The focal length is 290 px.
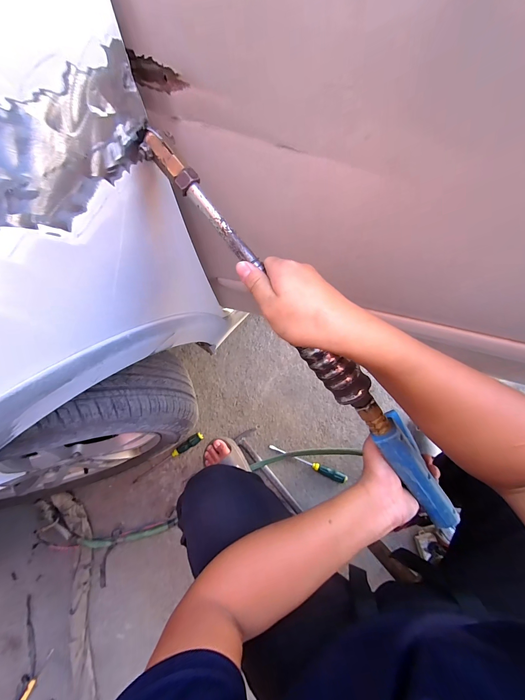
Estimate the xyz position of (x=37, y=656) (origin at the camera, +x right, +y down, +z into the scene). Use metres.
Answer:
(-0.582, 0.794, 0.741)

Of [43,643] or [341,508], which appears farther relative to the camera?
[43,643]

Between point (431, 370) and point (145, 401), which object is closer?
point (431, 370)

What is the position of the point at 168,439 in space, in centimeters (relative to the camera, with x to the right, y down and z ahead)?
(-23.7, 22.7, 72.4)

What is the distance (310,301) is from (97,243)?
23.3 centimetres

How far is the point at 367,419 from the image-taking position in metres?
0.340

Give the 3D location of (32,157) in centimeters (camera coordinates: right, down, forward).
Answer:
(-18.1, -15.1, 22.4)

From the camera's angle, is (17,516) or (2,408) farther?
(17,516)

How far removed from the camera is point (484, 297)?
69.4cm

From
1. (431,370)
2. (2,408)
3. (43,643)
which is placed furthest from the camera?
(43,643)

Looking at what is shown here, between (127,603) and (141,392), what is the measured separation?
68.5 centimetres

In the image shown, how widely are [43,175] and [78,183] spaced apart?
2.7 cm

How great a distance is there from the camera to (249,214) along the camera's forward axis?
367mm

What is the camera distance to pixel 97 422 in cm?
45.2

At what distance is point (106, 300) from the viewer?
350 millimetres

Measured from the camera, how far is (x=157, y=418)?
1.790ft

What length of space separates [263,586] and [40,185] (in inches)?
17.64

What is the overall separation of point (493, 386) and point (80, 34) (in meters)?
0.426

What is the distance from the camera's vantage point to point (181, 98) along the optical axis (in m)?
0.265

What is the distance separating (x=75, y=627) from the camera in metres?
0.735

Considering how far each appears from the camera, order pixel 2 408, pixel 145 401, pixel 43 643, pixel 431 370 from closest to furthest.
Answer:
pixel 431 370
pixel 2 408
pixel 145 401
pixel 43 643

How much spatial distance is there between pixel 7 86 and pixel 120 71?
0.276 feet

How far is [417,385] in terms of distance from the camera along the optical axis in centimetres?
24.9
